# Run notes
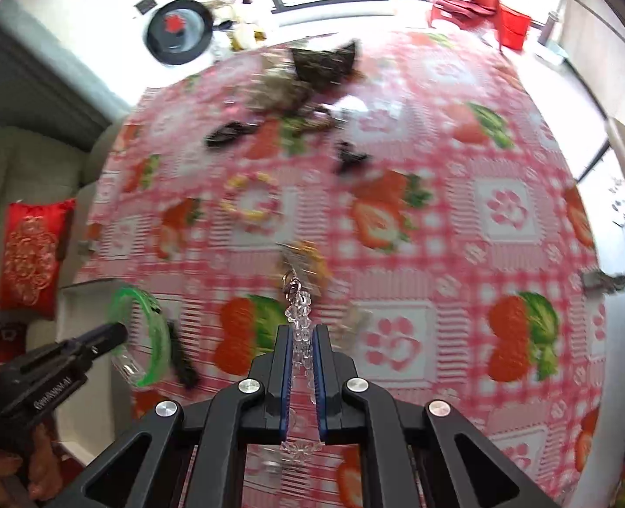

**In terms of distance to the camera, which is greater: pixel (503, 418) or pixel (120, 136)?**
pixel (120, 136)

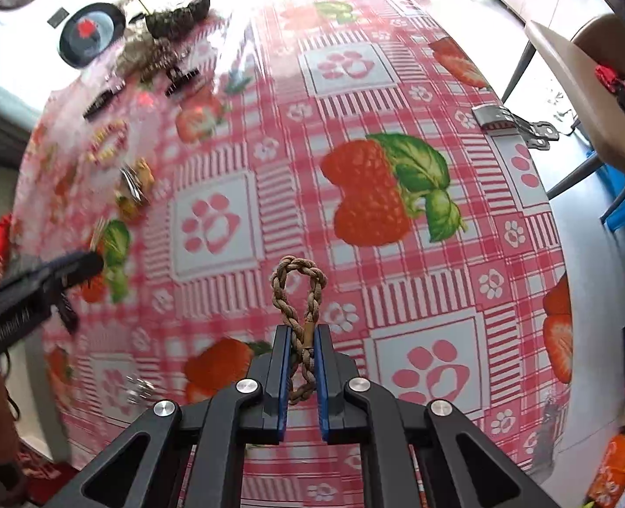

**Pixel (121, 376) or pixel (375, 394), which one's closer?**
pixel (375, 394)

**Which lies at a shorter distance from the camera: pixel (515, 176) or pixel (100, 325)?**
pixel (515, 176)

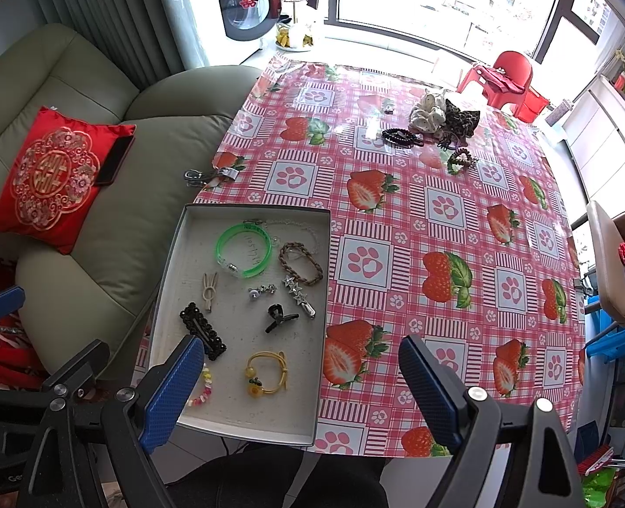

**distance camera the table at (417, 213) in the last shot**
391 millimeters

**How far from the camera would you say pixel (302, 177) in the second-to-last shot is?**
173 millimeters

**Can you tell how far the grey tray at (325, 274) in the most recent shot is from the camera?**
343 millimeters

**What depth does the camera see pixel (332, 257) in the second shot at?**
159 millimeters

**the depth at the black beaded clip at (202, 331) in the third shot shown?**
302 millimeters

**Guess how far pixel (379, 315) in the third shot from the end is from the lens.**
215 millimeters

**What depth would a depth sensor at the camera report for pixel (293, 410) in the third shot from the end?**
204 millimeters

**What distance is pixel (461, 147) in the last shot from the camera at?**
464 millimeters

